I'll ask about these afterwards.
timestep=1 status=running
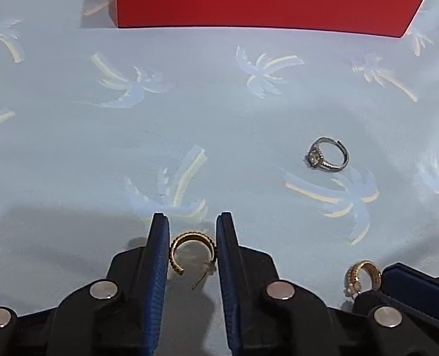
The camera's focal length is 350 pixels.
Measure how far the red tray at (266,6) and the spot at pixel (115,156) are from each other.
141 millimetres

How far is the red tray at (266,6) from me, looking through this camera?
211 millimetres.

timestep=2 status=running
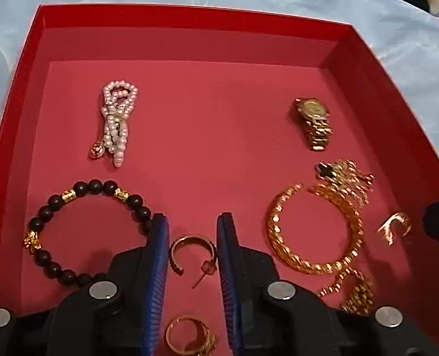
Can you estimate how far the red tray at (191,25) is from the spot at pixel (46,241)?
Best guess: 169 millimetres.

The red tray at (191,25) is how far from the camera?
227 millimetres.

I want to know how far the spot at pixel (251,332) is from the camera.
73 millimetres.

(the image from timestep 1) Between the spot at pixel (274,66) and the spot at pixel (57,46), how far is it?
Straight line: 135 millimetres.

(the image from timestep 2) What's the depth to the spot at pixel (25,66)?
The spot at pixel (25,66) sits about 165 millimetres away.

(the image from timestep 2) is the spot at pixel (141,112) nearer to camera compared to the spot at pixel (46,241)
no

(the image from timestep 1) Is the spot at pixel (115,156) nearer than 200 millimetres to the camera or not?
yes

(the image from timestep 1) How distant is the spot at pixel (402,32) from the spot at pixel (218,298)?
Roughly 264 millimetres in a straight line.

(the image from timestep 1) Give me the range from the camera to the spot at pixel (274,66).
Roughly 207 millimetres.

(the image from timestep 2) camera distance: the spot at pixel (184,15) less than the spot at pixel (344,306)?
no

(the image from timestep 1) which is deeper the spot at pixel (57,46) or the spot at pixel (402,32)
Farther: the spot at pixel (402,32)

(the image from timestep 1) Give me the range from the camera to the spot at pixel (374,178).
About 174 millimetres.

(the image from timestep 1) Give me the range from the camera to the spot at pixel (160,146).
162 millimetres.

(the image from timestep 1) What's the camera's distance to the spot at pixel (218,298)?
Roughly 131 millimetres from the viewpoint.

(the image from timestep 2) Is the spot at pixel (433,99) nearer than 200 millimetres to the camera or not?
no

